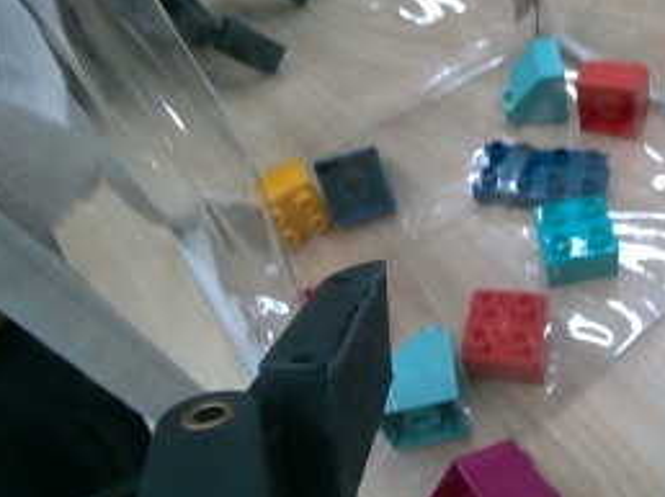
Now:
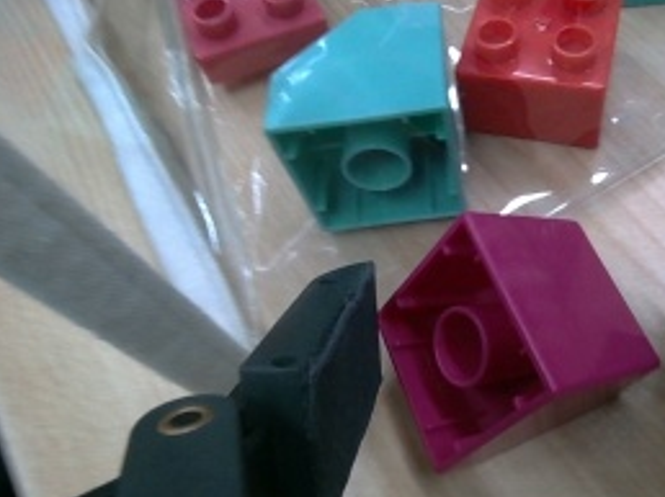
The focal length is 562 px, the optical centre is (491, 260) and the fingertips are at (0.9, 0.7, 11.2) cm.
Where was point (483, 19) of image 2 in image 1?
[472, 326]
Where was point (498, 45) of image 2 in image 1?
[481, 343]
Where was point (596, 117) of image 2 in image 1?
[540, 373]
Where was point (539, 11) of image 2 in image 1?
[502, 320]
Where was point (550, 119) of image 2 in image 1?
[515, 375]
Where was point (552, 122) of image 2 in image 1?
[516, 376]
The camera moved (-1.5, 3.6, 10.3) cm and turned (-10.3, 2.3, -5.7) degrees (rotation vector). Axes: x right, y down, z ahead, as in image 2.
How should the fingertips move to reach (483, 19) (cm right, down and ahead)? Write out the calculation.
Match in image 1: (472, 326)
Lens distortion: small
With the camera's turn undone = (472, 326) rotated by (10.3, -2.3, 5.7) degrees = (448, 221)
Disparity in y = 221 − 19 = 202 px
Pixels from centre = 221 − 260 = -39 px
Depth = (focal length × move down − pixels from centre × move ahead) ÷ disparity = (562 × 3.6 − (-39) × 10.3) ÷ 202 = (2023.2 − (-401.7)) ÷ 202 = 2424.9 ÷ 202 = 12.0 cm
Right of the camera = (x − centre x) × depth ÷ focal length = (483 − 491) × 12.0 ÷ 562 = -0.2 cm
Down from the camera = (y − centre y) × depth ÷ focal length = (19 − 260) × 12.0 ÷ 562 = -5.1 cm
From the fingertips = (right, down, depth) − fingertips = (-0.2, -5.1, 12.0) − (0.9, 0.7, 11.2) = (-1.1, -5.8, 0.8) cm
Between the fingers? no
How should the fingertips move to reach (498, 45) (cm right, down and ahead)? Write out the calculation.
Match in image 1: (481, 343)
Lens distortion: small
With the camera's turn undone = (481, 343) rotated by (10.3, -2.3, 5.7) degrees = (455, 239)
Disparity in y = 239 − 45 = 194 px
Pixels from centre = 239 − 260 = -21 px
Depth = (focal length × move down − pixels from centre × move ahead) ÷ disparity = (562 × 3.6 − (-21) × 10.3) ÷ 194 = (2023.2 − (-216.3)) ÷ 194 = 2239.5 ÷ 194 = 11.5 cm
Right of the camera = (x − centre x) × depth ÷ focal length = (498 − 491) × 11.5 ÷ 562 = 0.1 cm
Down from the camera = (y − centre y) × depth ÷ focal length = (45 − 260) × 11.5 ÷ 562 = -4.4 cm
From the fingertips = (right, down, depth) − fingertips = (0.1, -4.4, 11.5) − (0.9, 0.7, 11.2) = (-0.8, -5.1, 0.3) cm
Between the fingers? no
